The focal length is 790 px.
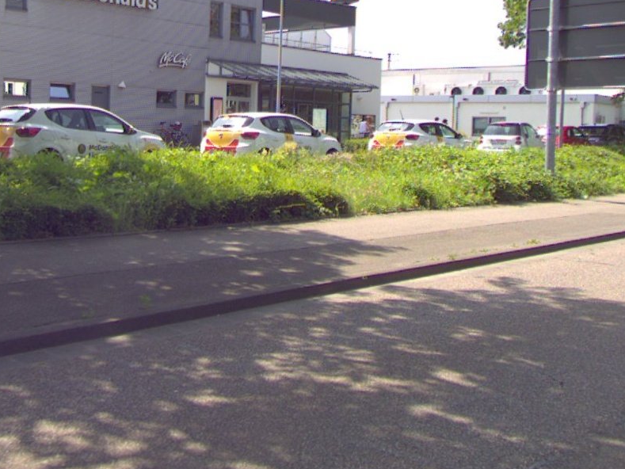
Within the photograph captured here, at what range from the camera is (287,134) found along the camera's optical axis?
61.9ft

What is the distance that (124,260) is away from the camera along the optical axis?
815cm

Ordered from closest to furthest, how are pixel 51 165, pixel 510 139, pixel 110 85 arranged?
pixel 51 165 < pixel 510 139 < pixel 110 85

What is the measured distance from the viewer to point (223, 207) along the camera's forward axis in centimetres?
1147

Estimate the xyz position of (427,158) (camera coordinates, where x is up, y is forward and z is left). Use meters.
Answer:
(1.66, 18.74, -2.49)

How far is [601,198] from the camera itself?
20787mm

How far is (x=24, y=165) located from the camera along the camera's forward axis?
36.0 feet

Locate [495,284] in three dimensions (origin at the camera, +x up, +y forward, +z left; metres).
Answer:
(-0.49, 9.29, -1.89)

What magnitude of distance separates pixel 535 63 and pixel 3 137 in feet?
46.9

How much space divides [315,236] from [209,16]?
1062 inches

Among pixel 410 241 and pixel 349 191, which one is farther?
pixel 349 191

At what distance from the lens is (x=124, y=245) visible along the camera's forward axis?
29.8 ft

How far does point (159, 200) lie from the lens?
10.6 meters

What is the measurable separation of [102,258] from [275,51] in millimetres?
32864

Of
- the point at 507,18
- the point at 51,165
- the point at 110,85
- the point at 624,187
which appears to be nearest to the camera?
the point at 51,165

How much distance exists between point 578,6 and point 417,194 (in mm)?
8332

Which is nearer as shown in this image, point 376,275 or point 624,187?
point 376,275

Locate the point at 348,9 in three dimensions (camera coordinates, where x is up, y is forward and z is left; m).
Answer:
(11.95, 44.32, -2.02)

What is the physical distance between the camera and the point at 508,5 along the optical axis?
38.1 m

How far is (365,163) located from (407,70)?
2493 inches

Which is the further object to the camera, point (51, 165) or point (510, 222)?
point (510, 222)

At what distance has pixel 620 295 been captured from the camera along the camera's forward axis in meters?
9.03

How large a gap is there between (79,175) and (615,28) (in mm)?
14538
